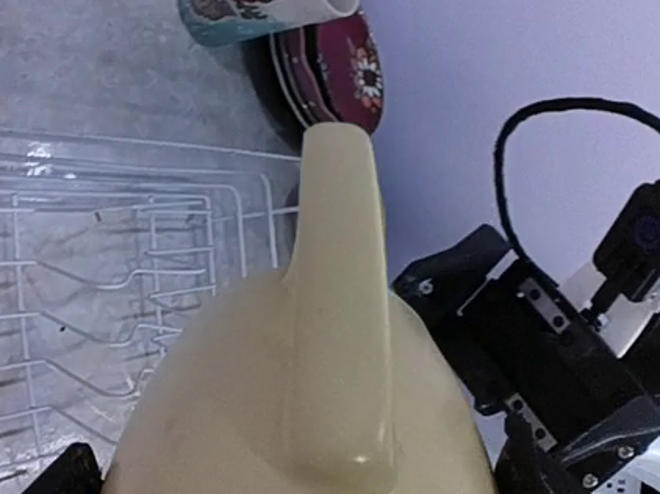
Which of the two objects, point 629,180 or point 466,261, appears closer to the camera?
point 466,261

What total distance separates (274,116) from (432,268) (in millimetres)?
351

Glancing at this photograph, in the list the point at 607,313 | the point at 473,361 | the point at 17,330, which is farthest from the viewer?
the point at 17,330

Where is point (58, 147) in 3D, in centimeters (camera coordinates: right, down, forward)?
(-18.3, -6.5, 33.8)

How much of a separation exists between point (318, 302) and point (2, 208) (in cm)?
29.7

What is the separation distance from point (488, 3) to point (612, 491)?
63.9 centimetres

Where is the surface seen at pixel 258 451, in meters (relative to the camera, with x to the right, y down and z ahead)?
(-0.009, 0.027, 0.070)

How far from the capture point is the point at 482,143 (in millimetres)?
737

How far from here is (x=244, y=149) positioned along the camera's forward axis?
0.511 m

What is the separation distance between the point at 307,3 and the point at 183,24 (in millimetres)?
124

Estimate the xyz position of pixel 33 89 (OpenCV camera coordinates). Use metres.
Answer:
(-0.197, -0.102, 0.320)

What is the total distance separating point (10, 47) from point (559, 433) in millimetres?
391

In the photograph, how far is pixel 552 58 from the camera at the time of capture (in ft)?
2.193

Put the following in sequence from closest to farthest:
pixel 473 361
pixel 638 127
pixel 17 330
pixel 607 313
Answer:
1. pixel 607 313
2. pixel 473 361
3. pixel 17 330
4. pixel 638 127

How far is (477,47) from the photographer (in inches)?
28.23

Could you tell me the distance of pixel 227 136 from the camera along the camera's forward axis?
49.2 centimetres

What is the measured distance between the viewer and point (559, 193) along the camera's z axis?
693mm

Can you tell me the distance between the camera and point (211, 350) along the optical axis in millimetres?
90

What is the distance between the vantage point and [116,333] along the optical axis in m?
0.374

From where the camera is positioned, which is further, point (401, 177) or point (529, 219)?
point (401, 177)

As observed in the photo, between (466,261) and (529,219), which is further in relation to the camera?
(529,219)

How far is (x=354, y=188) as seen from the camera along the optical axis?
0.330 ft

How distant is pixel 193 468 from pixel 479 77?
2.429 ft
